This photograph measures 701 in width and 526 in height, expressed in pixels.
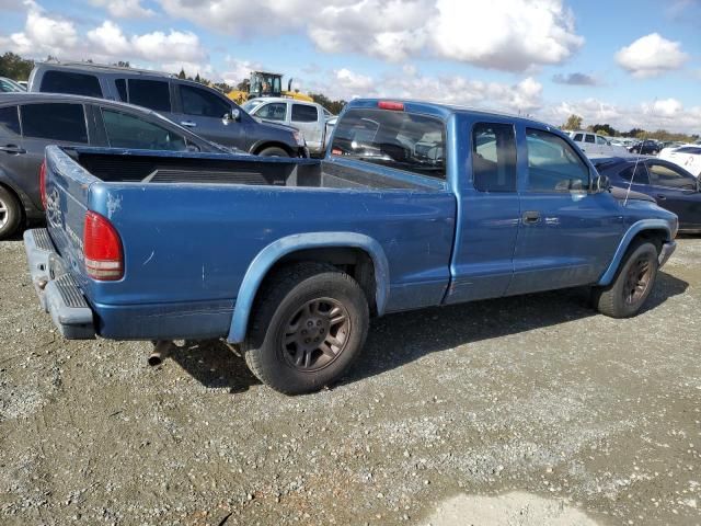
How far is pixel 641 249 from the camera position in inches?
208

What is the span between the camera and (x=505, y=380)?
13.0 feet

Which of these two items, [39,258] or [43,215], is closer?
[39,258]

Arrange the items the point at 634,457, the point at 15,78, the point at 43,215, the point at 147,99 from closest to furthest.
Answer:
1. the point at 634,457
2. the point at 43,215
3. the point at 147,99
4. the point at 15,78

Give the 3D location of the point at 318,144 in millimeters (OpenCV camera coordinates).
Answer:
(-927, -3410, 16109)

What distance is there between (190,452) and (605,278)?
13.0 feet

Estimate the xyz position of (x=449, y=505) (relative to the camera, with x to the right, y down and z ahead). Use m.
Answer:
(0.47, 1.16, 2.68)

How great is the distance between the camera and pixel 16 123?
5781 mm

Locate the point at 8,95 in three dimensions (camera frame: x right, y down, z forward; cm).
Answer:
(-353, -172, 579)

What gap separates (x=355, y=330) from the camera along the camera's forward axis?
3508mm

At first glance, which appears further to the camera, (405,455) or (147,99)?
(147,99)

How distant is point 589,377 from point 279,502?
267 cm

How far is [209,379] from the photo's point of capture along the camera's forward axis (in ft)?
11.6

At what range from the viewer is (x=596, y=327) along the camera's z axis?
527cm

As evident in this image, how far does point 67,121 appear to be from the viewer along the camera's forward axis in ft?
19.6

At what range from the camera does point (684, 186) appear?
9.77 metres

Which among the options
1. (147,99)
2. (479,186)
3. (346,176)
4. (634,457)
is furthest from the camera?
(147,99)

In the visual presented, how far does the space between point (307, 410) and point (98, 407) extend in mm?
1175

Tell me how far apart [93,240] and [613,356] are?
13.2 feet

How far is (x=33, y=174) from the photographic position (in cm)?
579

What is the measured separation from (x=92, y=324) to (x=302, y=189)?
4.19 feet

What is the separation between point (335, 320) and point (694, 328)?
409 cm

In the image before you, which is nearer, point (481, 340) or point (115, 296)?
point (115, 296)
